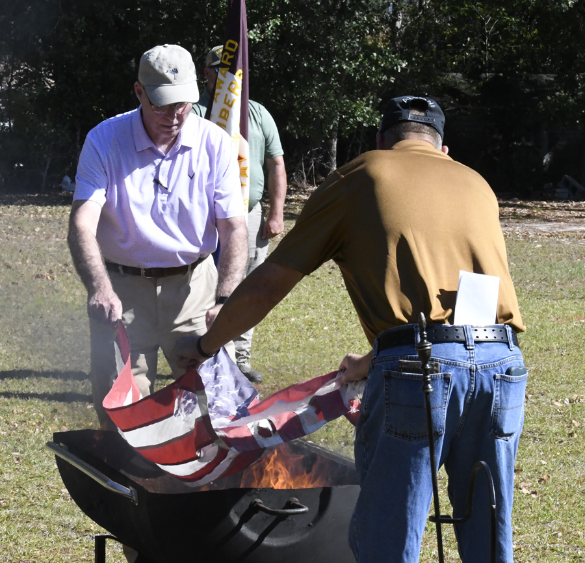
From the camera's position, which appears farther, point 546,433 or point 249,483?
point 546,433

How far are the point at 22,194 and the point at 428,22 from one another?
16.9 m

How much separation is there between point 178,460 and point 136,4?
111 ft

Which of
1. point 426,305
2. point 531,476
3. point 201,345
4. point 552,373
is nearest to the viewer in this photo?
point 426,305

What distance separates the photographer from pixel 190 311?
320 inches

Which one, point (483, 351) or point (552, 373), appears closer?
point (483, 351)

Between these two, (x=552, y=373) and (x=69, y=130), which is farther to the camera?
(x=69, y=130)

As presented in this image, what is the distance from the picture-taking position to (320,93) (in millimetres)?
37656

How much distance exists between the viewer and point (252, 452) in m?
5.76

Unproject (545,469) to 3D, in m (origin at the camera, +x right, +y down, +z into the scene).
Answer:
(1.65, 1.23, 10.23)

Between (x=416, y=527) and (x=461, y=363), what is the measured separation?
0.52 meters

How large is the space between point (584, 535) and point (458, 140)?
145ft

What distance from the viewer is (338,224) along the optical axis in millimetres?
4859

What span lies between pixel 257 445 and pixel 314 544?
406mm

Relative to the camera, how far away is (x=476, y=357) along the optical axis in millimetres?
4711

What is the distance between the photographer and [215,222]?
797cm

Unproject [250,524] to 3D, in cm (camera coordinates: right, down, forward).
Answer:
(-14, 82, 528)

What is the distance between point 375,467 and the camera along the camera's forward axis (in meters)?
4.77

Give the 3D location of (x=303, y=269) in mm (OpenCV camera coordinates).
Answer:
(34, -38, 4914)

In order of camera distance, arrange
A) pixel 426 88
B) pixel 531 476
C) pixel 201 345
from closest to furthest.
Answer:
pixel 201 345, pixel 531 476, pixel 426 88

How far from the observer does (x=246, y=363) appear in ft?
43.1

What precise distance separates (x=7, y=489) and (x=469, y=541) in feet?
15.5

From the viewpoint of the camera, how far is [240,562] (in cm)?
529
